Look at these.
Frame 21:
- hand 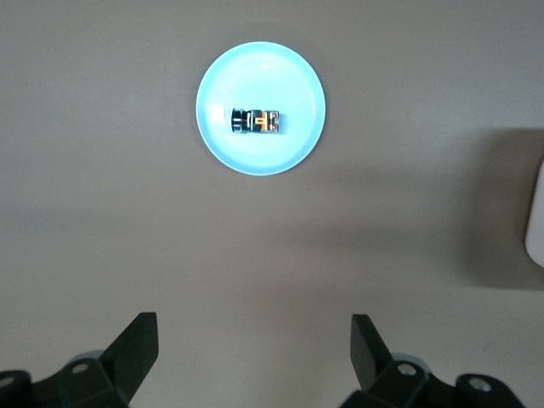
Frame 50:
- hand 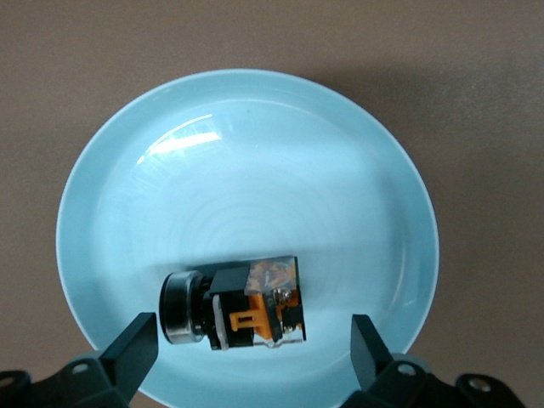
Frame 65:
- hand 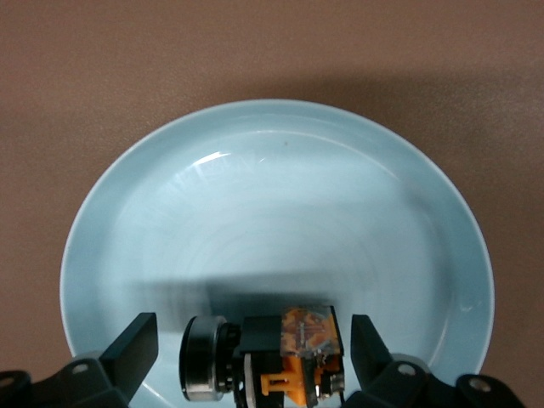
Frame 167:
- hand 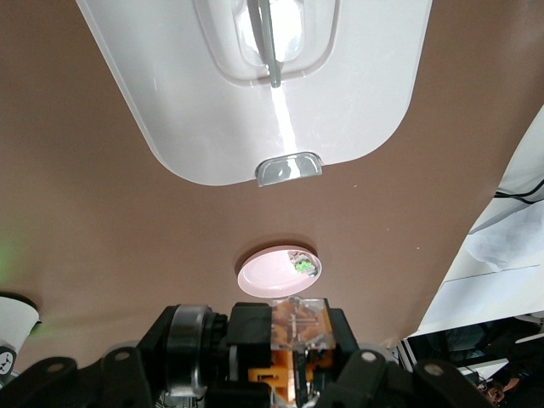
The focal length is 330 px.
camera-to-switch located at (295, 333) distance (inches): 4.6
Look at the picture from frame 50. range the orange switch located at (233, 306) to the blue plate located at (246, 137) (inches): 3.0
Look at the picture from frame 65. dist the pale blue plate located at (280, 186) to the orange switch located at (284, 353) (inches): 2.6
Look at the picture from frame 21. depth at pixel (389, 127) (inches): 19.4
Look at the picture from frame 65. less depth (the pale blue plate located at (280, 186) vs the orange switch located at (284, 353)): orange switch
